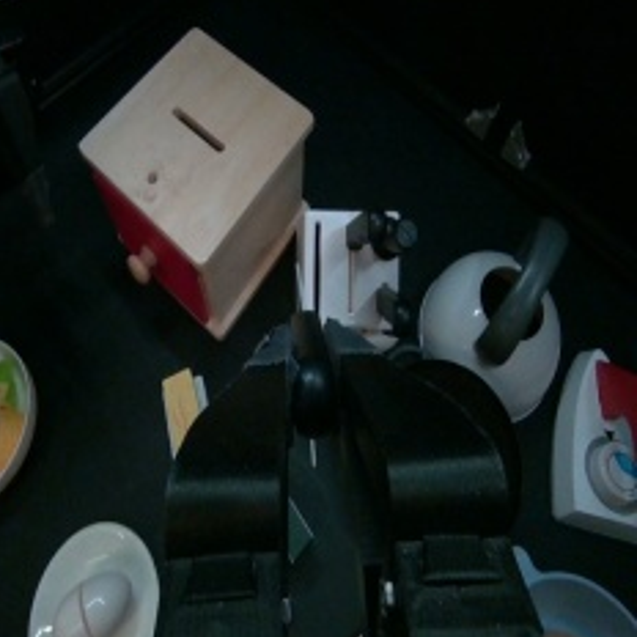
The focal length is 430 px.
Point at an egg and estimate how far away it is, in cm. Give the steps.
Position in the image: (94, 610)
Opposite edges: (59, 608), (127, 608)
Span in the image = 127 − 59 = 68 px
Physical span ≈ 5.2 cm
Depth = focal length × physical span ÷ span in the image = 430 × 5.2 ÷ 68 = 32.9 cm
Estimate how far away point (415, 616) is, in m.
0.068
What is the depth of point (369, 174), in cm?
54.4
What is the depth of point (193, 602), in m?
0.069
